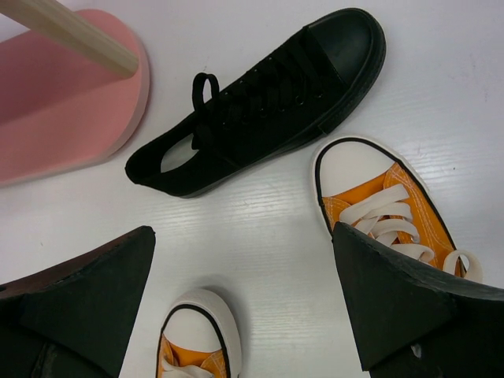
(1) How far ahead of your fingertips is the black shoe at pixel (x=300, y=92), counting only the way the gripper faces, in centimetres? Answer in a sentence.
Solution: The forward distance from the fingertips along the tool axis to the black shoe at pixel (x=300, y=92) is 14.9 centimetres.
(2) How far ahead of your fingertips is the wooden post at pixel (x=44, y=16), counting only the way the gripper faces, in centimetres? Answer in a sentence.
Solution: The forward distance from the fingertips along the tool axis to the wooden post at pixel (x=44, y=16) is 17.1 centimetres.
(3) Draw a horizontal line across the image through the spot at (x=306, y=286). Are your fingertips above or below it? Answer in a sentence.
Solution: In the image, the fingertips are above the spot at (x=306, y=286).
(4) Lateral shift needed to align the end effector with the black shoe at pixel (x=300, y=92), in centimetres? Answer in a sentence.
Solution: The left/right displacement of the black shoe at pixel (x=300, y=92) relative to the tool tip is 4.5 centimetres right.
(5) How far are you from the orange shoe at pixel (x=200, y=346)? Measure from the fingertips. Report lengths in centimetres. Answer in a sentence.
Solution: The distance from the fingertips to the orange shoe at pixel (x=200, y=346) is 18.0 centimetres.
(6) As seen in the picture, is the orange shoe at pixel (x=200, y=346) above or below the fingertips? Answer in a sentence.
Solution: In the picture, the orange shoe at pixel (x=200, y=346) is below the fingertips.
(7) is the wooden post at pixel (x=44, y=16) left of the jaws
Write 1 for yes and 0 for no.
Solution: 1
